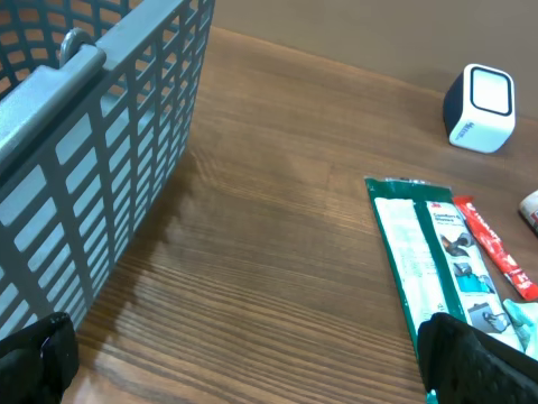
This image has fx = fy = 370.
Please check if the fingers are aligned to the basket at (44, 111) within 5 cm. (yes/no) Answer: No.
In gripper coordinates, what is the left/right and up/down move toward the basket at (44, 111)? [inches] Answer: Left 2.9 in; up 1.7 in.
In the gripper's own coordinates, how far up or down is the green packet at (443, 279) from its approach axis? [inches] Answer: Down 7.8 in.
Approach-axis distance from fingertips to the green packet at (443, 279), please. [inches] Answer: 10.8 in.
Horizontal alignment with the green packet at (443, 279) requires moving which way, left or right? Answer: Right.
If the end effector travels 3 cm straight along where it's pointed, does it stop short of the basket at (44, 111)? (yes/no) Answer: Yes.
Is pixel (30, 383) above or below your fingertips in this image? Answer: Below.
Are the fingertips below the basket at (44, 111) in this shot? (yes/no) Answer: Yes.
